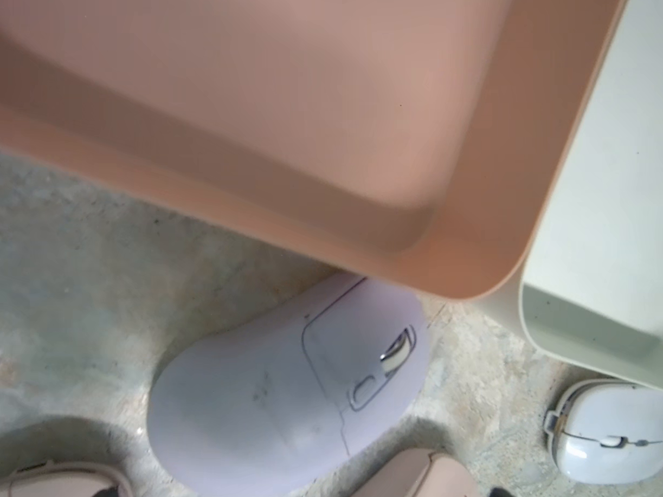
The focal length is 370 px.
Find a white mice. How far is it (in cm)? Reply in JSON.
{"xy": [276, 398], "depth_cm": 11.4}
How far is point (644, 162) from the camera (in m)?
0.184
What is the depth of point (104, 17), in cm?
10.6
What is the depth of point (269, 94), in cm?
12.3
